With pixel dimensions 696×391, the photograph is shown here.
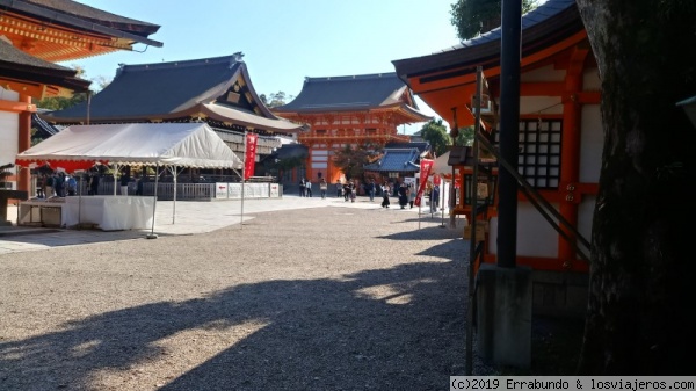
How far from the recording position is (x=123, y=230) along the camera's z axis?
13.8m

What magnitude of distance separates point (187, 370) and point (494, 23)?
10.6 m

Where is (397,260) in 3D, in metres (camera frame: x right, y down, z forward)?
(0.97, 1.28, 10.20)

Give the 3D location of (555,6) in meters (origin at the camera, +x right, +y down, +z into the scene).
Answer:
(2.53, -2.31, 6.32)

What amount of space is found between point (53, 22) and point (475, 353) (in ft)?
50.0

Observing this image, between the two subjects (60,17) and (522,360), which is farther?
(60,17)

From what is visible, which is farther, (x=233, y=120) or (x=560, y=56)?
(x=233, y=120)

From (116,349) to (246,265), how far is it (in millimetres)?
4839

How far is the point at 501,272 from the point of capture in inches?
167

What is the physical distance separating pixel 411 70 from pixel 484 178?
153 centimetres

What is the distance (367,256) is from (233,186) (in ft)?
76.0

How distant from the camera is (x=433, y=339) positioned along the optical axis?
496 centimetres

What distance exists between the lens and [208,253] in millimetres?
10547

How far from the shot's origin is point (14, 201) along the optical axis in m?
17.5

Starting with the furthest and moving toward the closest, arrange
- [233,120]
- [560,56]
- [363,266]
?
[233,120] → [363,266] → [560,56]

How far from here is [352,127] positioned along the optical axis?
157 ft

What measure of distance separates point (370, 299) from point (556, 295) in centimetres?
222

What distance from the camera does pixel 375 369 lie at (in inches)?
162

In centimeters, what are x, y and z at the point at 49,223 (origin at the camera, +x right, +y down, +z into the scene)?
(-807, 75, 1400)

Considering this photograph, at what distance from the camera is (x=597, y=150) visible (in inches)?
231

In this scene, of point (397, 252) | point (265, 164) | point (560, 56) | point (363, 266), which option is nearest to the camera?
point (560, 56)

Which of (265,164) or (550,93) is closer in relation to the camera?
(550,93)

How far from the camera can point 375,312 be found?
597 centimetres
